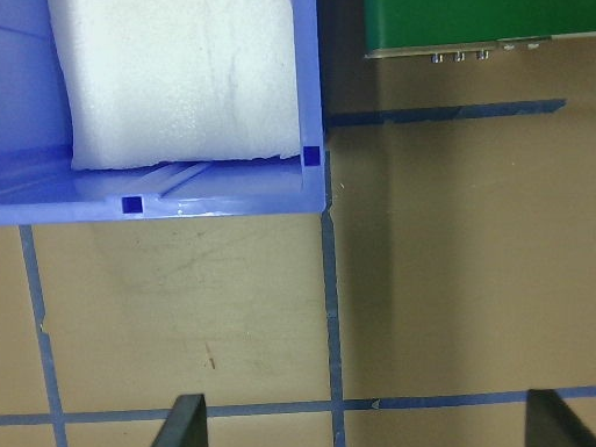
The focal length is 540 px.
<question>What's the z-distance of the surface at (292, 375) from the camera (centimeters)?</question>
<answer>45.6 cm.</answer>
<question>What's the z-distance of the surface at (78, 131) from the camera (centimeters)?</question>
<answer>38.3 cm.</answer>
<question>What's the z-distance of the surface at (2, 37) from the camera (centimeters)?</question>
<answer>32.5 cm.</answer>
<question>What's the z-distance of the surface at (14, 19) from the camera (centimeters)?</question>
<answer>33.6 cm.</answer>
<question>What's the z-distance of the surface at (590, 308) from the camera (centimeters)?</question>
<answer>42.9 cm.</answer>
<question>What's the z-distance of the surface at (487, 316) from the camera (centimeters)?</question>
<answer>43.5 cm.</answer>
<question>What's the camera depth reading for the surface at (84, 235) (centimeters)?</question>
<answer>43.7 cm.</answer>
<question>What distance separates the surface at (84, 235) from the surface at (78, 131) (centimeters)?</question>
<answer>9.3 cm.</answer>
